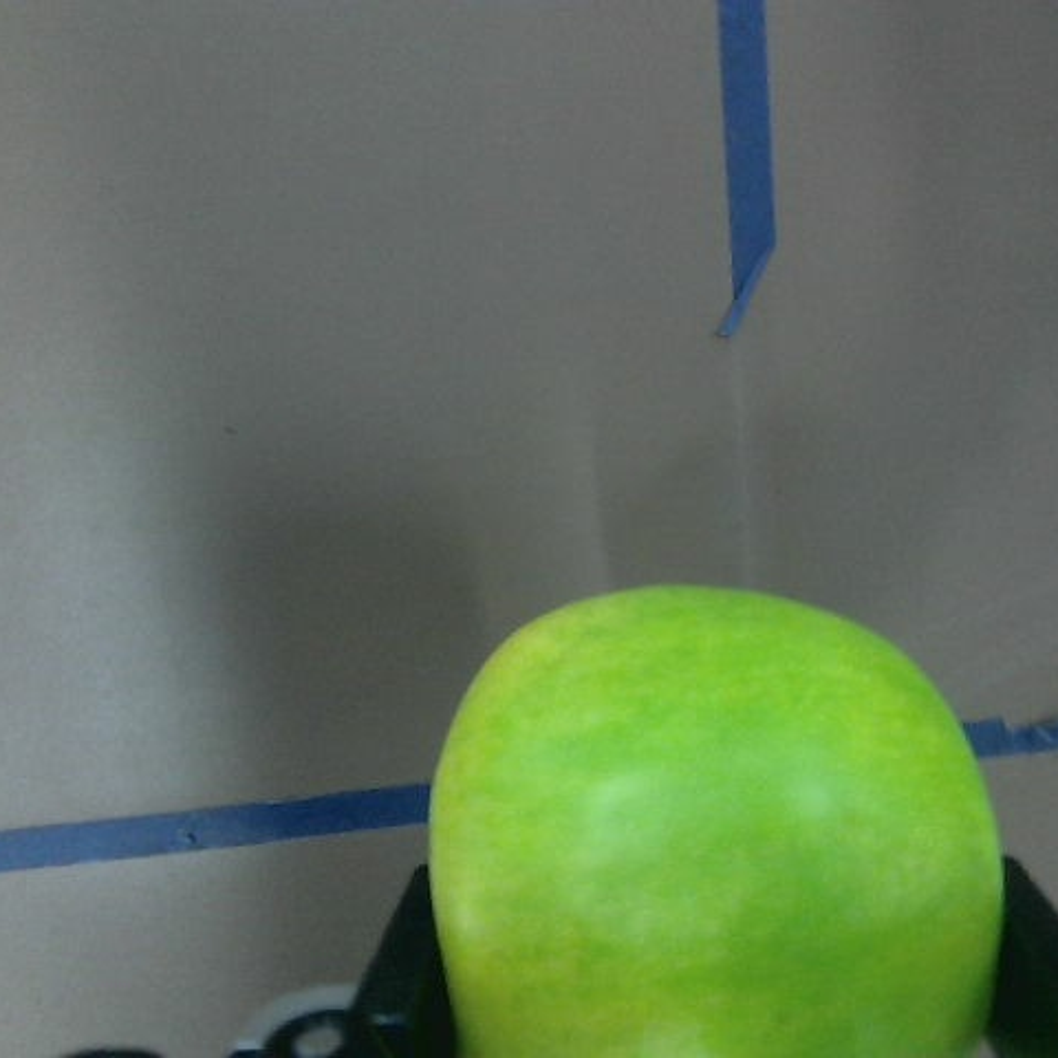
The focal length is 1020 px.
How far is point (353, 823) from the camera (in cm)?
23.5
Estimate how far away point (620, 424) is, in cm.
22.3
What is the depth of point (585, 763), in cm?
12.6
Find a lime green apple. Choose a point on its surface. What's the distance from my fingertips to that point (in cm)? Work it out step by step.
Where the fingertips would meet: at (711, 899), depth ≈ 16.0 cm
Lime green apple: at (717, 836), depth ≈ 12.0 cm
Forward = object depth − fingertip depth = 12.0 − 16.0 = -4.0 cm
Right of the fingertips ≈ -0.2 cm
Down from the fingertips ≈ -2.2 cm
Distance = √(forward² + right² + down²) = √((-4.0)² + (-0.2)² + (-2.2)²) = 4.6 cm
